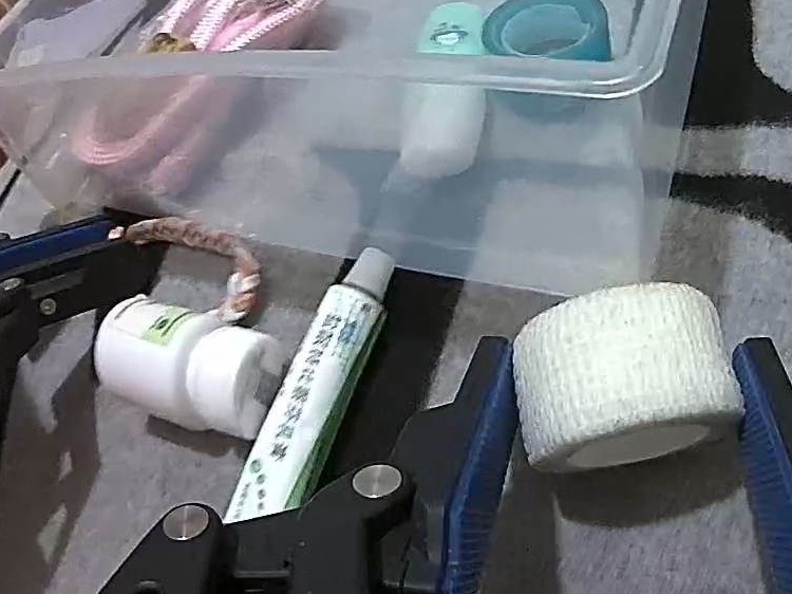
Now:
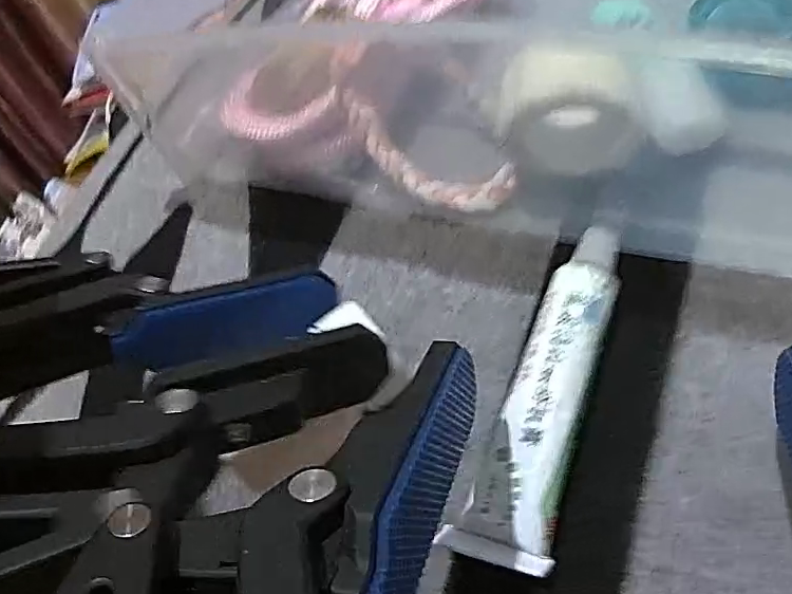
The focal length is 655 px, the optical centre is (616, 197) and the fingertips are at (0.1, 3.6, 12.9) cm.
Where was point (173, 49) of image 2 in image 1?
[34, 81]
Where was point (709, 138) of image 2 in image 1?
[462, 161]
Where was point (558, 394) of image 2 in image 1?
[306, 412]
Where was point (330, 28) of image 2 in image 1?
[156, 58]
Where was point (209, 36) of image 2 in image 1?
[66, 67]
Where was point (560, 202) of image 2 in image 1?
[350, 222]
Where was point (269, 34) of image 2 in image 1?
[106, 66]
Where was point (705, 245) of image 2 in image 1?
[480, 263]
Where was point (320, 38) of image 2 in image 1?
[145, 70]
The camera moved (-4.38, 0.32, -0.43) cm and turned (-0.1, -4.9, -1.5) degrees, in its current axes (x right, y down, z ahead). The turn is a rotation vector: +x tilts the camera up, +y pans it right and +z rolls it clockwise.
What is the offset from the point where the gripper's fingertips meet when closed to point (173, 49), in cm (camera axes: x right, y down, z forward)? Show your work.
Same point in image 1: (34, 81)
Lens distortion: too large to triangulate
Estimated depth ≈ 15.0 cm
Right of the camera ≈ -12.5 cm
Down from the camera ≈ -4.2 cm
Offset = (right, down, depth) - fingertips = (-12.5, -4.2, 15.0) - (0.1, 3.6, 12.9) = (-12.6, -7.8, 2.1) cm
Between the fingers? no
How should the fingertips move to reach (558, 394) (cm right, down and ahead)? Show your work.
Same point in image 1: (306, 412)
Lens distortion: too large to triangulate
Estimated depth ≈ 13.5 cm
Right of the camera = (x - centre x) · depth / focal length = (558 - 616) · 13.5 / 655 = -1.2 cm
Down from the camera = (y - centre y) · depth / focal length = (394 - 197) · 13.5 / 655 = 4.1 cm
Offset = (right, down, depth) - fingertips = (-1.2, 4.1, 13.5) - (0.1, 3.6, 12.9) = (-1.3, 0.5, 0.6) cm
Between the fingers? yes
